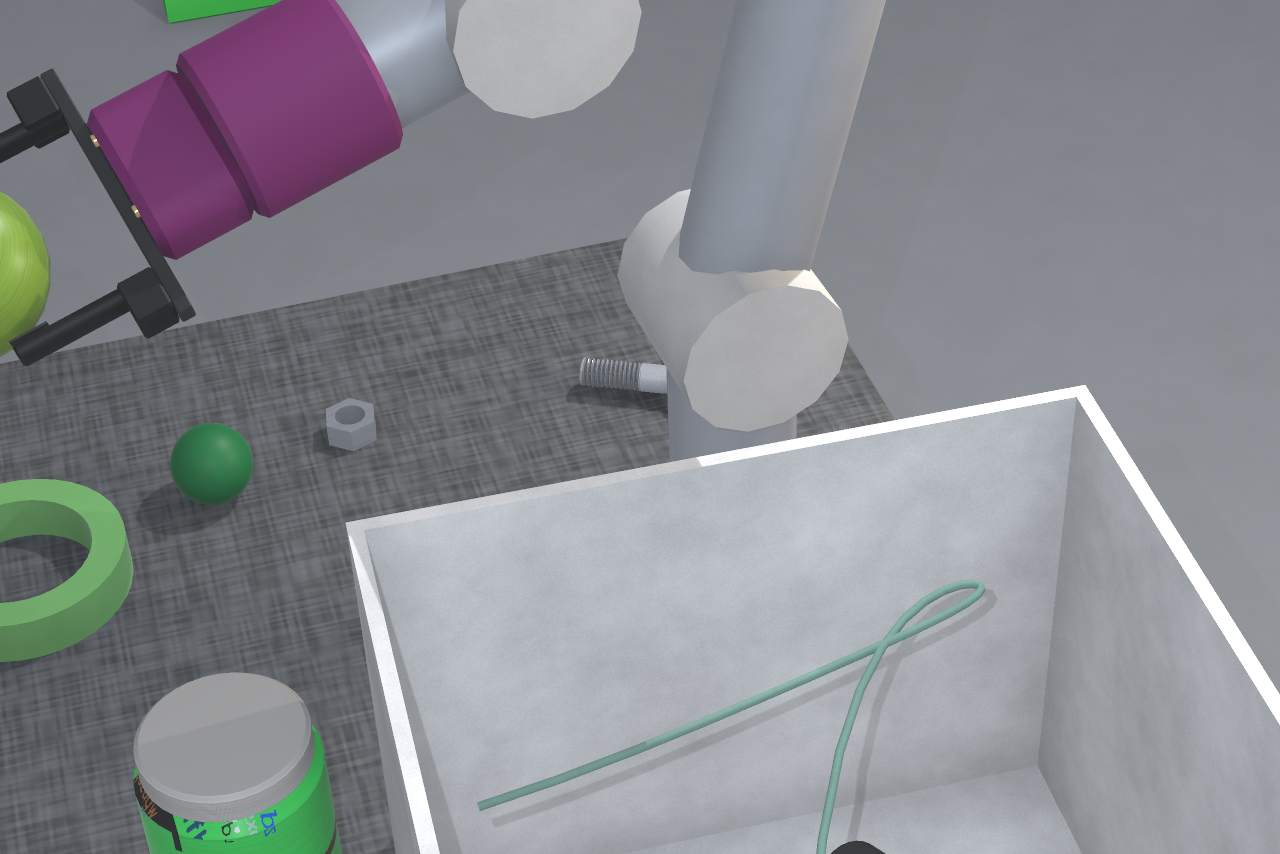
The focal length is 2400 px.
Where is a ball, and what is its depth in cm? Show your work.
Location: (211, 463)
Edge pixels: (170, 464), (252, 464)
Size in pixels = 252 - 170 = 82 px
Real size ≈ 4.2 cm
Depth = focal length * real size / size in pixels = 2400 * 4.2 / 82 = 122.9 cm
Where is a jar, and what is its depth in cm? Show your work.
Location: (233, 771)
Edge pixels: (136, 763), (325, 763)
Size in pixels = 325 - 136 = 189 px
Real size ≈ 7.4 cm
Depth = focal length * real size / size in pixels = 2400 * 7.4 / 189 = 94.0 cm
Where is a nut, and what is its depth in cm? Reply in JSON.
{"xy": [351, 424], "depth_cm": 128.5}
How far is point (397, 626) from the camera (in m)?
0.946
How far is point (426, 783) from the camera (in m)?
1.006
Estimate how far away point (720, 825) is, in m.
1.069
